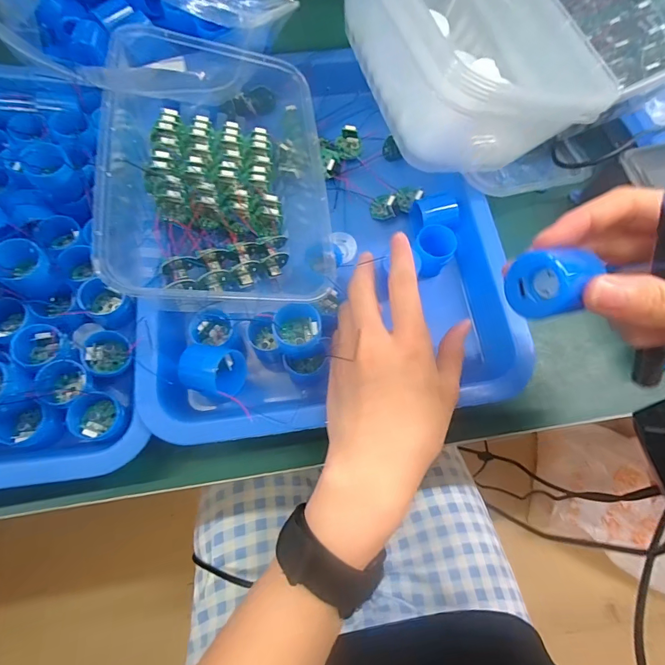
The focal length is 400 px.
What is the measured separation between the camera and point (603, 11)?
318 mm

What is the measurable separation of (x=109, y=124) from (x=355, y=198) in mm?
195

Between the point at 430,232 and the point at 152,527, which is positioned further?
the point at 152,527

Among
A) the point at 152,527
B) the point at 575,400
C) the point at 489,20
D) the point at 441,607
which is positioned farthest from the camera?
the point at 152,527

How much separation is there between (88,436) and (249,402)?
0.104 metres

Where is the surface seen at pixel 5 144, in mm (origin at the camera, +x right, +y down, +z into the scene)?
(-252, -145, 308)

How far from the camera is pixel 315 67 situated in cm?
36.6

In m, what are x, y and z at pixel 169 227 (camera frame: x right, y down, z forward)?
(-0.119, -0.077, 0.292)

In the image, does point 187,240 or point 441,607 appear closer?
point 187,240

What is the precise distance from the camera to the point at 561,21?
0.286 meters

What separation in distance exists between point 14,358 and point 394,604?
36.7cm

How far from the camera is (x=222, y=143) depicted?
0.322m

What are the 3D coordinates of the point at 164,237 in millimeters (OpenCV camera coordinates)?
(-122, -69, 290)

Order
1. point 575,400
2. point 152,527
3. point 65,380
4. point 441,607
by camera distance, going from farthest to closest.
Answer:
1. point 152,527
2. point 441,607
3. point 575,400
4. point 65,380

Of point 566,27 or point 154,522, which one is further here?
point 154,522

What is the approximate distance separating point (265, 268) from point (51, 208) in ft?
0.535

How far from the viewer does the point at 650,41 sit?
30.4 centimetres

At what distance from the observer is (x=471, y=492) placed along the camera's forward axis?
0.432 metres

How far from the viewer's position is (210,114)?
0.334 metres

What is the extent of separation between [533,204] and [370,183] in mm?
150

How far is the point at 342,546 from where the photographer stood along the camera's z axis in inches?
8.09

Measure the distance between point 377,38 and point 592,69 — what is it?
0.484ft

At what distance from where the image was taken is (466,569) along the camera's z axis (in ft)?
1.231
